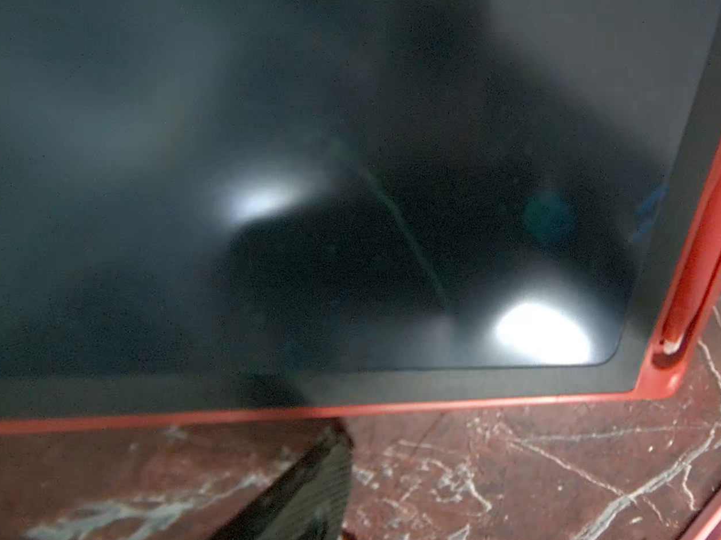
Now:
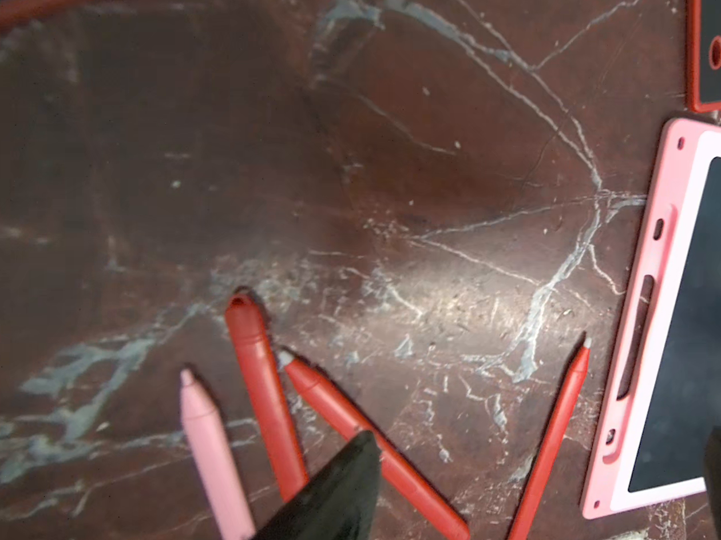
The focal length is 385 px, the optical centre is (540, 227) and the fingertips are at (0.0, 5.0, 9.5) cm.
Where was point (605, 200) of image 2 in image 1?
out of view
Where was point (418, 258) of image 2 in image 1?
[510, 459]
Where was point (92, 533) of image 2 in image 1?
out of view
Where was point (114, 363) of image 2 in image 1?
[140, 521]
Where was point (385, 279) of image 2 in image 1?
[468, 474]
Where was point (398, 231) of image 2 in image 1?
[501, 432]
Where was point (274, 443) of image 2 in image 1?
out of view
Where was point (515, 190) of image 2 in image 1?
[639, 409]
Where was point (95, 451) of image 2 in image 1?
out of view
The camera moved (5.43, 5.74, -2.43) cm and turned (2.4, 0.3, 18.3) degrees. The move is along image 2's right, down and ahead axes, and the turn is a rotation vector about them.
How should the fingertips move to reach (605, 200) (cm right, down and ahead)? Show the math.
In image 1: out of view, so can't triangulate
Estimated depth ≈ 15.4 cm
Right of the camera = (x − centre x) × depth ÷ focal length = (605 − 540) × 15.4 ÷ 385 = 2.6 cm
Down from the camera = (y − centre y) × depth ÷ focal length = (200 − 227) × 15.4 ÷ 385 = -1.1 cm
From the fingertips = (right, down, depth) − fingertips = (2.6, -1.1, 15.4) − (0.0, 5.0, 9.5) = (2.6, -6.1, 5.9) cm
Between the fingers? no
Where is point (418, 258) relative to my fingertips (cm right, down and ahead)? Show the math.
In image 1: (510, 459)
Lens distortion: small
Corrected for the turn = (510, 459) rotated by (-2.4, -0.3, -18.3) degrees = (586, 479)
Shift in y = 479 − 258 = 221 px
Pixels from centre = 479 − 227 = 252 px
Depth = (focal length × move down − pixels from centre × move ahead) ÷ shift = (385 × 5.74 − 252 × (-2.43)) ÷ 221 = (2209.9 − (-612.36)) ÷ 221 = 2822.26 ÷ 221 = 12.8 cm
Right of the camera = (x − centre x) × depth ÷ focal length = (418 − 540) × 12.8 ÷ 385 = -4.1 cm
Down from the camera = (y − centre y) × depth ÷ focal length = (258 − 227) × 12.8 ÷ 385 = 1.0 cm
From the fingertips = (right, down, depth) − fingertips = (-4.1, 1.0, 12.8) − (0.0, 5.0, 9.5) = (-4.1, -4.0, 3.3) cm
Between the fingers? no
